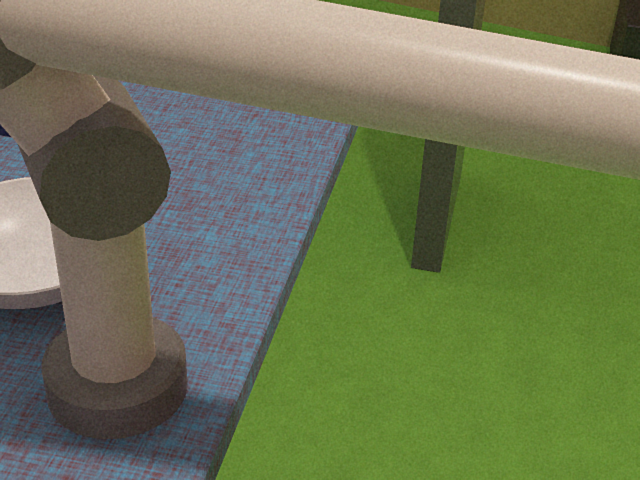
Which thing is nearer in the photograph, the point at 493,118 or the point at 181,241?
the point at 493,118

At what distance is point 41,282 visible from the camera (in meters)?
0.77

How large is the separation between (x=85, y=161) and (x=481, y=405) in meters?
1.58

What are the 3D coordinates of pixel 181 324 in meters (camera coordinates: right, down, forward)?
(-0.104, 0.064, 0.746)

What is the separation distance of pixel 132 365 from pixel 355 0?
3166mm

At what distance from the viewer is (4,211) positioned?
0.82 meters

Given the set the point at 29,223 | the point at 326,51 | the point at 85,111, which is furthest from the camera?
the point at 29,223

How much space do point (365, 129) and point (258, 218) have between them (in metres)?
2.05

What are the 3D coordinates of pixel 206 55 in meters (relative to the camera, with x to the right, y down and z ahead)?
(-0.053, -0.086, 0.462)

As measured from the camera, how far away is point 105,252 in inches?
22.99

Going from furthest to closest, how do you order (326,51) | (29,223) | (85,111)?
1. (29,223)
2. (85,111)
3. (326,51)

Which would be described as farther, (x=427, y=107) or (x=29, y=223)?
(x=29, y=223)

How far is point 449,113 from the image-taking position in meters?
0.46

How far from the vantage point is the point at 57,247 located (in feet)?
1.95

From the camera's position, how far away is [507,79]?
1.483 feet

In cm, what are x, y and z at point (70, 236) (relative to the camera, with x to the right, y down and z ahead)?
(-14.6, -0.2, 57.8)

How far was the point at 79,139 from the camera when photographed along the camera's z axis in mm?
522

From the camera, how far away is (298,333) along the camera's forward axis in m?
2.15

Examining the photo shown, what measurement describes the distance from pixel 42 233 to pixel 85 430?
0.23 m

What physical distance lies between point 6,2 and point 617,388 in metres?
1.80

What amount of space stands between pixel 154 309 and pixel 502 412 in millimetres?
1348

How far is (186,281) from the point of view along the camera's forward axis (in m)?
0.79
